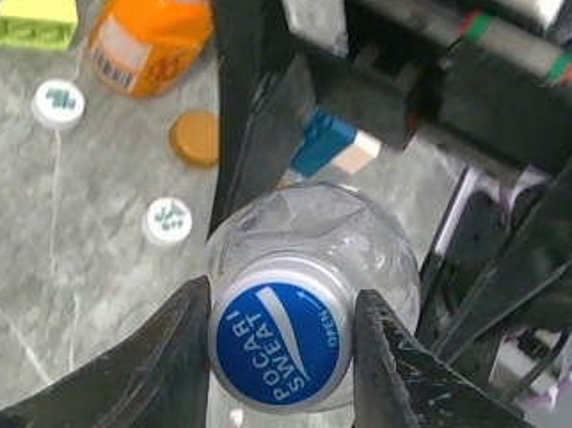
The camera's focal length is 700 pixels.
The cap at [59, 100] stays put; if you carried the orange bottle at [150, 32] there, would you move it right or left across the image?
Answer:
left
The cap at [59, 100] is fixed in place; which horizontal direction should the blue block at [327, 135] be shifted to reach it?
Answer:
left
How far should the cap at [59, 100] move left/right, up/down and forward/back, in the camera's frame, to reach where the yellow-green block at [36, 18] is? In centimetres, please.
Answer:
1.1 to the left, 4.8 up, 0.8 back
